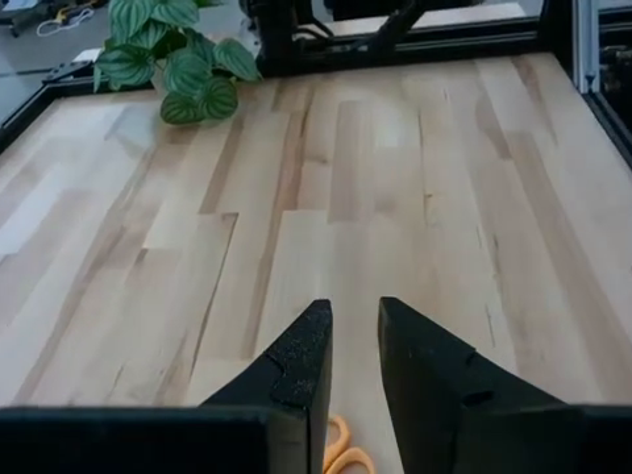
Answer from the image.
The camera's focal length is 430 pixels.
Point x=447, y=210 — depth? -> About 15.0 in from the camera.
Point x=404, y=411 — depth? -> About 3.3 in from the camera.
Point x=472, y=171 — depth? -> About 16.2 in from the camera.
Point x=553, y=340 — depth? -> About 11.1 in from the camera.
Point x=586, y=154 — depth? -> About 15.9 in from the camera.
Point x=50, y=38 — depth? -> About 147.5 in from the camera.
